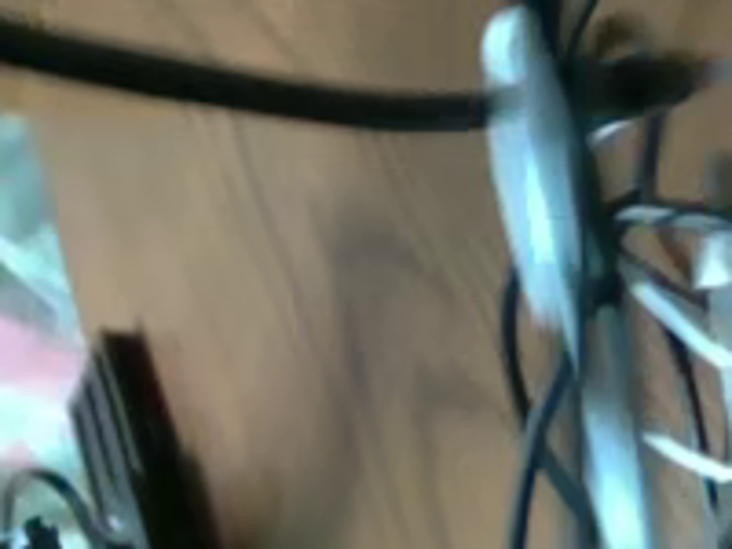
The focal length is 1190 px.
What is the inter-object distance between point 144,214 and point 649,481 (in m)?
0.423

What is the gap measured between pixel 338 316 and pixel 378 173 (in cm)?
6.0

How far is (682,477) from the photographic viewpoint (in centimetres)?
31.5

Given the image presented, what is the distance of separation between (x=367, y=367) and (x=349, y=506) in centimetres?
5.3

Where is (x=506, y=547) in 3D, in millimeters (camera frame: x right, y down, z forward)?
(45, 85, 378)

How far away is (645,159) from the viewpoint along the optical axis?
335 mm

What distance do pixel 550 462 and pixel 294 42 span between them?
10.23 inches

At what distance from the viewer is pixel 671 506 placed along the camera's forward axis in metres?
0.318

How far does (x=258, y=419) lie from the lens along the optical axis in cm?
53.7

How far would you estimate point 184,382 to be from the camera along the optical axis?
2.001 ft

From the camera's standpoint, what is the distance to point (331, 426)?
1.580 feet

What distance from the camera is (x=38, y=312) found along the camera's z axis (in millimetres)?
1113

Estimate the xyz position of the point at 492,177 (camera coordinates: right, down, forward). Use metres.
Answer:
(0.044, -0.033, 0.403)

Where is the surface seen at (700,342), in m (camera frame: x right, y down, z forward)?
(0.090, 0.018, 0.313)

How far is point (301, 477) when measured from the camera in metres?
0.498

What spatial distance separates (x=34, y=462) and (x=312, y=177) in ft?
2.619

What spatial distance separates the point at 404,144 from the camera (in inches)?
17.95
